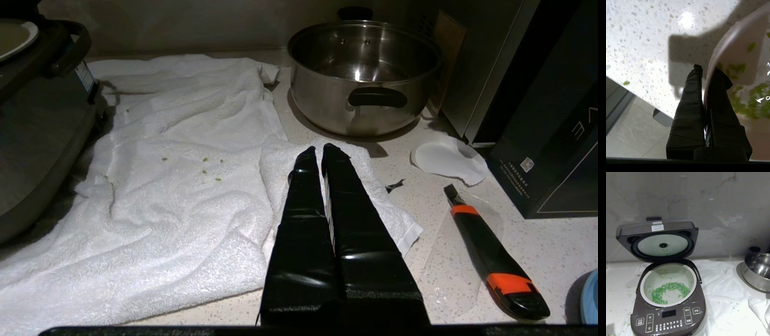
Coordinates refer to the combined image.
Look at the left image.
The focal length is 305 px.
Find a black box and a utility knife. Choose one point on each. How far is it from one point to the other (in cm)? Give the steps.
Black box: pixel (552, 139), depth ≈ 36.2 cm
Utility knife: pixel (495, 261), depth ≈ 33.1 cm
Gap across the image ≈ 16.4 cm
Depth gap = 36.2 - 33.1 = 3.1 cm
Distance = √(gap across the image² + depth gap²) = √(16.4² + 3.1²) = 16.7 cm
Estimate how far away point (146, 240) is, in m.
0.35
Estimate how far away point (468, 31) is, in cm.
44.1
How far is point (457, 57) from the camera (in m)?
0.47
